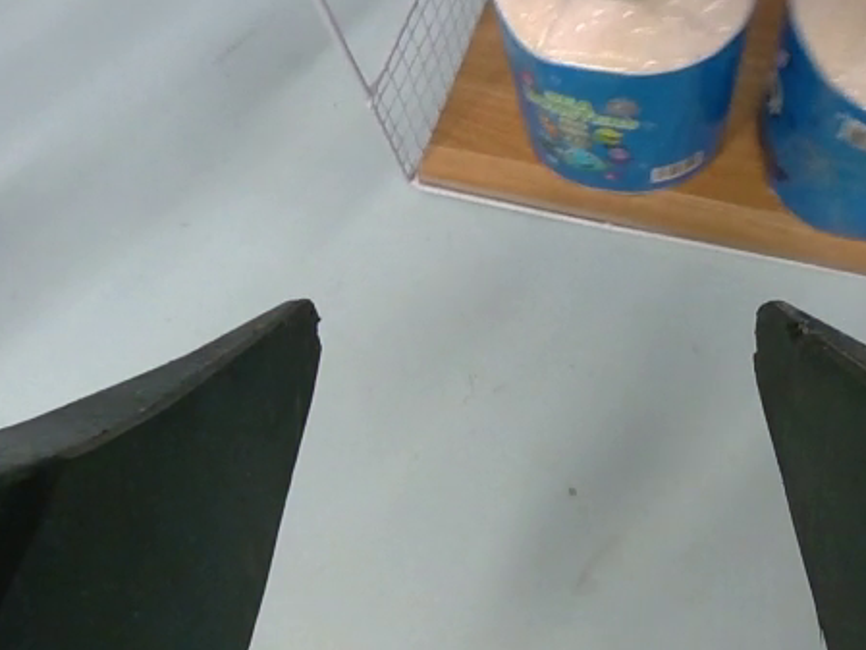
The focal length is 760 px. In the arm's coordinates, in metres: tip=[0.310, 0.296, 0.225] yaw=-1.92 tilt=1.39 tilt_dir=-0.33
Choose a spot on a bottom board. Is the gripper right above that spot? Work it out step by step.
Bottom board: pixel (477, 153)
Where the gripper would land: (596, 494)
Offset right in the picture: about -0.055 m
Offset up in the picture: about 0.171 m
Picture right, in the arm's axes = (cos(yaw), sin(yaw)) = (cos(-1.92), sin(-1.92)) = (-0.342, -0.940)
Picture up, in the arm's axes = (-sin(yaw), cos(yaw)) = (0.940, -0.342)
Move = offset right * picture right + offset up * picture up = -0.055 * (-0.342, -0.940) + 0.171 * (0.940, -0.342) = (0.180, -0.007) m
Goal = tip + move = (0.310, 0.296) + (0.180, -0.007) = (0.490, 0.289) m
Length of the move = sqrt(0.180^2 + (-0.007)^2) = 0.180 m
Lined up (within 0.02 m)? 0.180 >= 0.02, so no
